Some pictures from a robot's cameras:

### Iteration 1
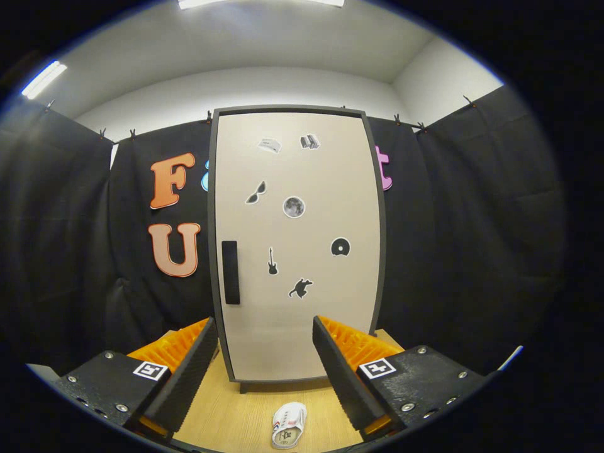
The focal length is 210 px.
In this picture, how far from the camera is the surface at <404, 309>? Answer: around 1031 mm
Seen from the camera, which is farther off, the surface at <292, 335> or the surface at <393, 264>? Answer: the surface at <393, 264>
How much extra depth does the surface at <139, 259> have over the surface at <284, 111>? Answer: around 423 mm

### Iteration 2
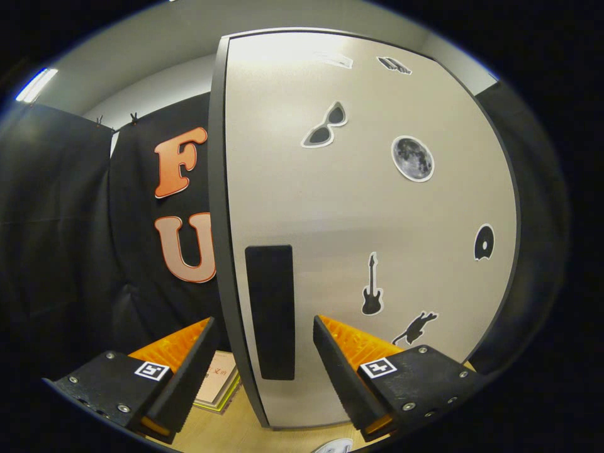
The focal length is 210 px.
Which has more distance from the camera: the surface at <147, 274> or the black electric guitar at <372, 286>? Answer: the surface at <147, 274>
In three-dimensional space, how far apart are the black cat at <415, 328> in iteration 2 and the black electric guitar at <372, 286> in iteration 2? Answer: around 80 mm

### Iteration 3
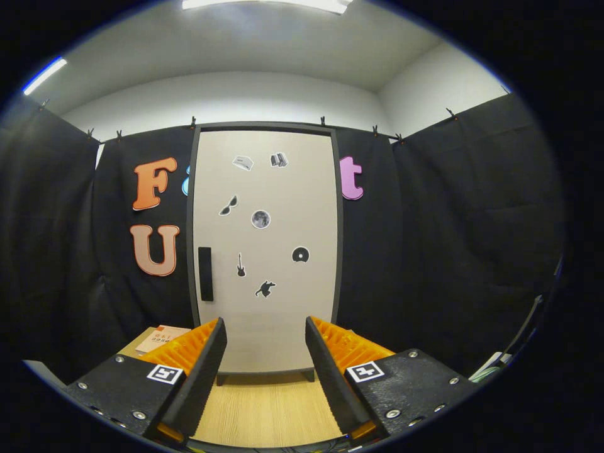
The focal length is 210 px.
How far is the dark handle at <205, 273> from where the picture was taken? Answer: around 405 mm
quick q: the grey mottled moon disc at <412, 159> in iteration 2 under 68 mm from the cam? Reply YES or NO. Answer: NO
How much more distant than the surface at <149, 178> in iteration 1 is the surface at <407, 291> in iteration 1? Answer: around 164 mm
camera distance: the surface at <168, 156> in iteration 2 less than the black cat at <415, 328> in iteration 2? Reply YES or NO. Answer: NO
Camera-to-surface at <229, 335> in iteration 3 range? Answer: around 424 mm
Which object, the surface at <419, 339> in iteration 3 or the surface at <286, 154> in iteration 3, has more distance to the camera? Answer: the surface at <419, 339> in iteration 3
